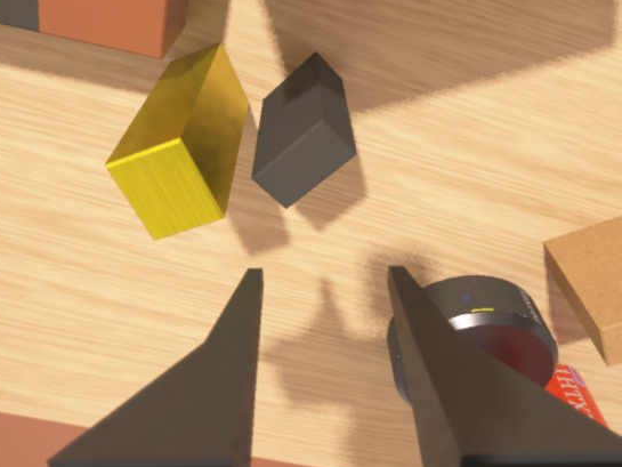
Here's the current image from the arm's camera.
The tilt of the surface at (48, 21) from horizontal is 0 deg.
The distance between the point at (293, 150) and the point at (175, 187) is 39 millimeters.
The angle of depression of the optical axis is 53 deg.
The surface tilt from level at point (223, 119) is 90 deg.
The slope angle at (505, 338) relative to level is 0 deg.
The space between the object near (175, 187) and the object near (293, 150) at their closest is 6 millimeters.
